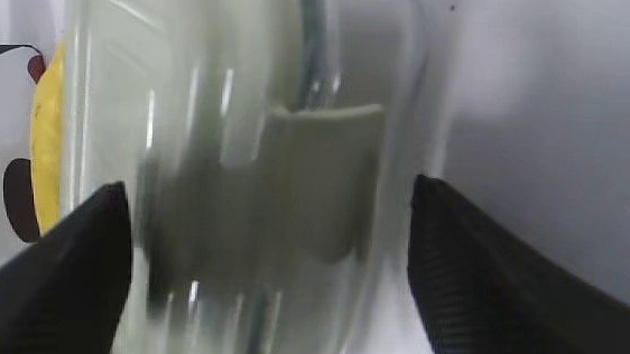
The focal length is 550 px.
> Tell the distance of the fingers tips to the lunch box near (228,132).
3 cm
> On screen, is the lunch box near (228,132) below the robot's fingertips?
no
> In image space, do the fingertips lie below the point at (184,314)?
no
